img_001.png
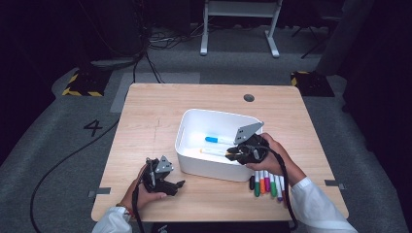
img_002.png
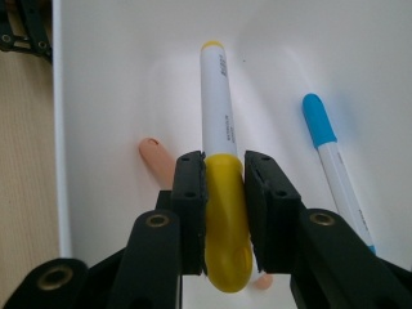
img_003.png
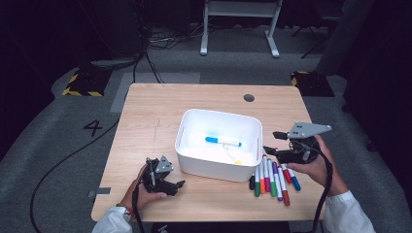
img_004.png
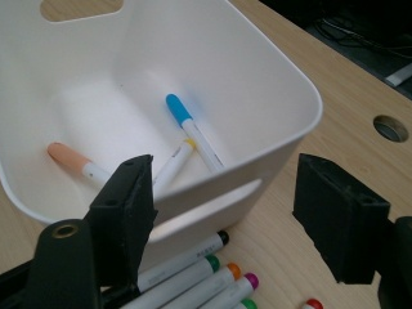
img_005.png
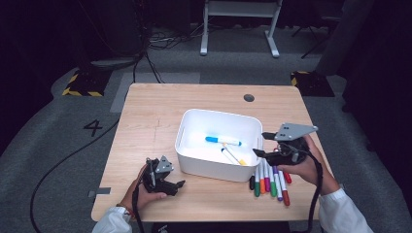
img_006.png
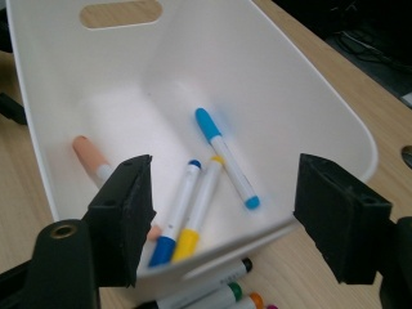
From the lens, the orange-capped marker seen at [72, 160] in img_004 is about 0.265 m away.
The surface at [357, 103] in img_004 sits 0.404 m from the camera.
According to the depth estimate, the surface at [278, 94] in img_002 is 0.247 m from the camera.
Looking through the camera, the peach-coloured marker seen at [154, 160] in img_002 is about 0.203 m away.
